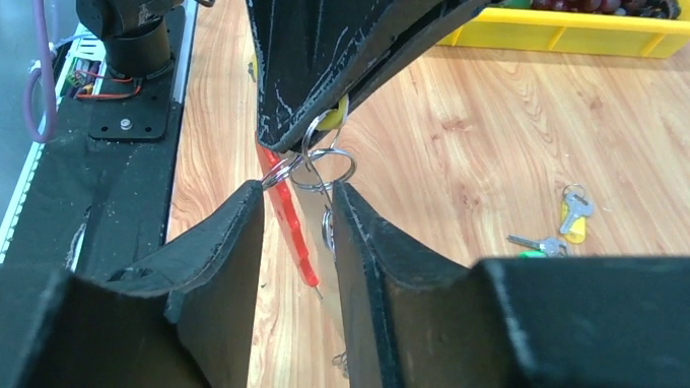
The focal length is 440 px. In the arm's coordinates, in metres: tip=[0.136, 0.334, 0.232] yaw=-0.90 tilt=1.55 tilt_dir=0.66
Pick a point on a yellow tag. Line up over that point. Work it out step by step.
Yellow tag: pixel (576, 235)
Where the gripper would land: (261, 350)
Offset right in the image ≈ 0.280 m
Offset up in the image ≈ 0.101 m
Image right, in the arm's axes = (cos(yaw), sin(yaw)) = (cos(-0.90), sin(-0.90)) = (0.622, -0.783)
Image up, in the arm's axes = (-sin(yaw), cos(yaw)) = (0.783, 0.622)
Move = offset right × image right + offset up × image up = 0.280 × (0.622, -0.783) + 0.101 × (0.783, 0.622) = (0.253, -0.156) m
New position = tip + move = (0.136, 0.334) + (0.253, -0.156) = (0.389, 0.178) m
Distance to move = √(0.253² + (-0.156)²) = 0.297 m
Lined up before moving (within 0.02 m)? 0.297 ≥ 0.02, so no
